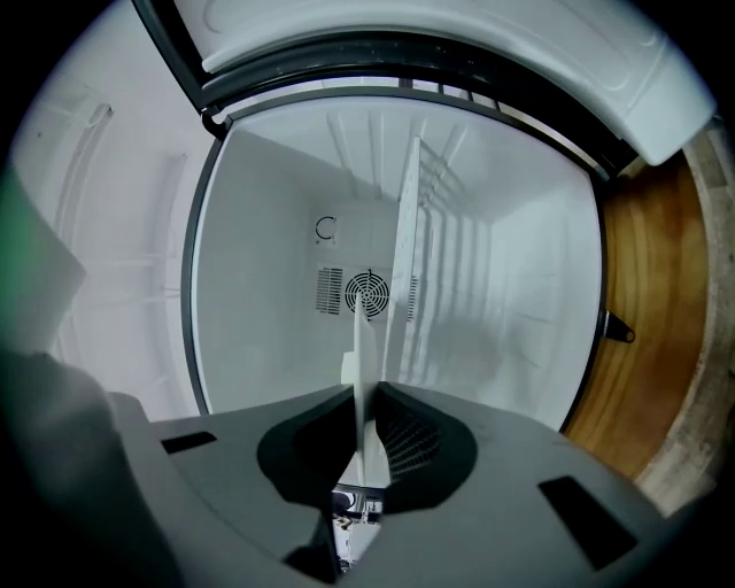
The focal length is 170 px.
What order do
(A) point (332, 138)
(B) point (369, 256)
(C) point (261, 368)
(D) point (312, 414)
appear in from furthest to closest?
(B) point (369, 256)
(C) point (261, 368)
(A) point (332, 138)
(D) point (312, 414)

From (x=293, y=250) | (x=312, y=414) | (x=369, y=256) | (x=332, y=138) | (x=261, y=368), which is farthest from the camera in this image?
(x=369, y=256)

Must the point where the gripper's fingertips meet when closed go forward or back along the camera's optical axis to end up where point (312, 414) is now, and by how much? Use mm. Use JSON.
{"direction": "back", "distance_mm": 43}

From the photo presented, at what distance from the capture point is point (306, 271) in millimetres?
332

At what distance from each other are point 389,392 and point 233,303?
0.22 metres

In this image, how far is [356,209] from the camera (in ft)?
1.13

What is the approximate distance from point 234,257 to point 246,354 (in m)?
0.14

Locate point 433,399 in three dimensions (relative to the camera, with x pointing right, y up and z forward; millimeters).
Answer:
(32, -52, 78)

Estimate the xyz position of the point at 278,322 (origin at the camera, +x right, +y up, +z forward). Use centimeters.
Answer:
(-15.8, -4.3, 27.8)

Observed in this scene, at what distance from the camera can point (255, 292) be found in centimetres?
22.6

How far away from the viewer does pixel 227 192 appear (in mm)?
158

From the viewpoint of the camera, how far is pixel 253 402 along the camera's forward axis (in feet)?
0.72

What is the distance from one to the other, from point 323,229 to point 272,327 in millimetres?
220

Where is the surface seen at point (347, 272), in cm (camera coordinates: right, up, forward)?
(-4.6, 5.0, 35.0)

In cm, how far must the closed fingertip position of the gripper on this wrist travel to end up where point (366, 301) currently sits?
24.0

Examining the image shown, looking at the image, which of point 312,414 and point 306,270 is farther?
point 306,270

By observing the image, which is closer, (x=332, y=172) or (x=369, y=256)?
(x=332, y=172)

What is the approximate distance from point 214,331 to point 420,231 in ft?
1.31

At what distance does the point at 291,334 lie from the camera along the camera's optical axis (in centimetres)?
31.1

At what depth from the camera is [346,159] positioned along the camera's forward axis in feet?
0.74

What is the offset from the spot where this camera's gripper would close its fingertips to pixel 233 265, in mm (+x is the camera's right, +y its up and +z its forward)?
(-168, 93, 81)

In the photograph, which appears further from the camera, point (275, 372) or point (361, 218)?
point (361, 218)

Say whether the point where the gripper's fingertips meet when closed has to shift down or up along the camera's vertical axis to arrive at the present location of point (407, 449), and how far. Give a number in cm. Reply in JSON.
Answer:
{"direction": "down", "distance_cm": 2.6}

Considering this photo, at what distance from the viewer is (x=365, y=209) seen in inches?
13.54

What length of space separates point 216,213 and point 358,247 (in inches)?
9.87

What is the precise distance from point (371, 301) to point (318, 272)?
12.5 centimetres

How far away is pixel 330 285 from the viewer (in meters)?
0.35
